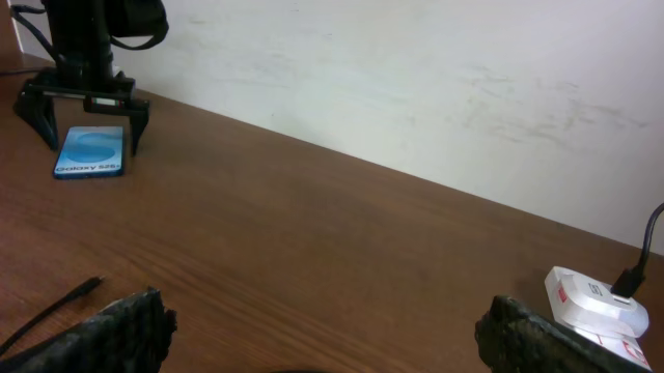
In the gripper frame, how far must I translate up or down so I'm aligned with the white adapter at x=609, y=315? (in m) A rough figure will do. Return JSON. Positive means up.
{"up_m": -0.18}
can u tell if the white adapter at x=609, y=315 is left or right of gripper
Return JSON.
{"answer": "right"}
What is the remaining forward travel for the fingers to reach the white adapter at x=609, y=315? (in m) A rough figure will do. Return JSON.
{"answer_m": 0.17}
